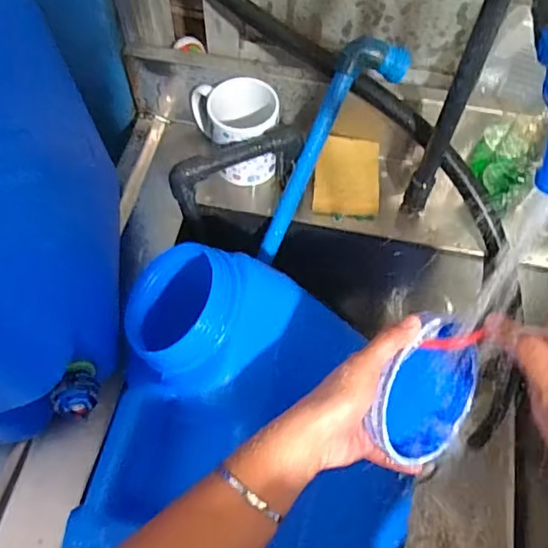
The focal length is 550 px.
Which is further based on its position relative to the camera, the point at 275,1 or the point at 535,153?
the point at 275,1

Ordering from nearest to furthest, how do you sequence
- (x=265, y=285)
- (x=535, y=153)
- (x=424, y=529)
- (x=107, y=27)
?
(x=265, y=285)
(x=535, y=153)
(x=107, y=27)
(x=424, y=529)

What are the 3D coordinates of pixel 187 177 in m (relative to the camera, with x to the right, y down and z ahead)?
(-0.090, -0.100, 0.577)

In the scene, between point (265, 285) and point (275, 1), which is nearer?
point (265, 285)

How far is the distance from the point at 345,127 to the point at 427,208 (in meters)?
0.140

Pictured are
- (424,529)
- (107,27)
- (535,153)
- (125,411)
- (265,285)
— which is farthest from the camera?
(424,529)

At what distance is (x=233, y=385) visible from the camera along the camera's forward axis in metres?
0.470

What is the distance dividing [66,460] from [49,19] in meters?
0.476

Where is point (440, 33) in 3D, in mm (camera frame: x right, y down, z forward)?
(205, -297, 684)

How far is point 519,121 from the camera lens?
56.5 centimetres

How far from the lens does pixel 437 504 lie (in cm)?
82.3

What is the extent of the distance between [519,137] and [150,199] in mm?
419

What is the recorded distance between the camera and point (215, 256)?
506 mm

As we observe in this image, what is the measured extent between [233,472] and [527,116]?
449 millimetres

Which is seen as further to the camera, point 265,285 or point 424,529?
point 424,529

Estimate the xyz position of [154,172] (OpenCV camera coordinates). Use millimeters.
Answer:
(-149, -127, 693)

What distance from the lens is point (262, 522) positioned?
14.02 inches

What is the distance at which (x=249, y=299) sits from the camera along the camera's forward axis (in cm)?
48.7

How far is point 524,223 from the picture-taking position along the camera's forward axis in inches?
24.47

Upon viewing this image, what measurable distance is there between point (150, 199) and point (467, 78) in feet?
1.249

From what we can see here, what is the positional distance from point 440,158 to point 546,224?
0.523 ft

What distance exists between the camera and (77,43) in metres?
0.653

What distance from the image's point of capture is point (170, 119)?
0.716m
